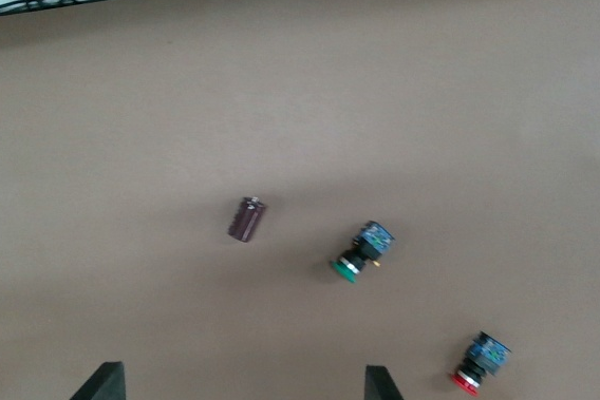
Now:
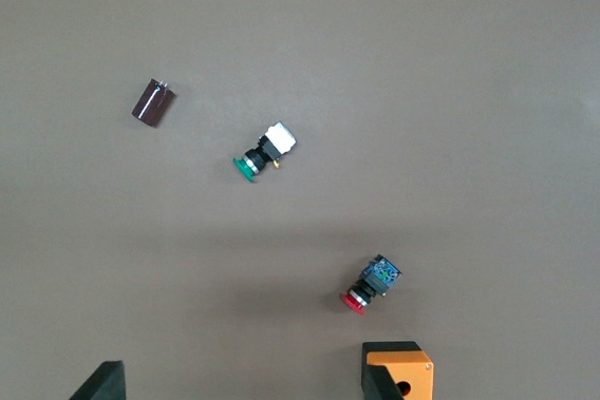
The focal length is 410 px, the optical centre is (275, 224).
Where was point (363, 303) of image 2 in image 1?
[475, 384]
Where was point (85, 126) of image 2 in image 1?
[179, 247]
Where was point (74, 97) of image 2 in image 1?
[165, 222]
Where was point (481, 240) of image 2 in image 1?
[582, 304]
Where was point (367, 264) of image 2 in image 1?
[471, 342]
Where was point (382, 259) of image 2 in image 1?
[488, 338]
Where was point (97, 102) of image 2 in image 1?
[189, 224]
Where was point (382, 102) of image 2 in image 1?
[470, 186]
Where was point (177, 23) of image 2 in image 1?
[260, 138]
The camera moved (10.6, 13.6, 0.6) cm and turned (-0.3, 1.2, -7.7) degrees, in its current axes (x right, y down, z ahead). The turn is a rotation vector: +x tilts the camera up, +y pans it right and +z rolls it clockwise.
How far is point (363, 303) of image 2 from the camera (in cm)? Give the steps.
Match in image 1: (475, 384)
Lens distortion: small
Without the rotation = (475, 384) rotated by (0.3, -1.2, 7.7) degrees = (441, 405)
Shift in y = 405 − 303 = 102 px
Pixels from centre = 405 − 224 = 181 px
Depth = (focal length × move down − pixels from centre × move ahead) / shift = (410 × 13.6 − 181 × 0.6) / 102 = (5576 − 108.6) / 102 = 5467.4 / 102 = 53.6 cm
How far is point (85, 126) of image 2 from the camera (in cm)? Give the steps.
Match in image 1: (179, 247)
Lens distortion: small
Without the rotation = (179, 247) rotated by (0.3, -1.2, 7.7) degrees = (168, 231)
Shift in y = 231 − 126 = 105 px
Pixels from centre = 231 − 224 = 7 px
Depth = (focal length × move down − pixels from centre × move ahead) / shift = (410 × 13.6 − 7 × 0.6) / 105 = (5576 − 4.2) / 105 = 5571.8 / 105 = 53.1 cm
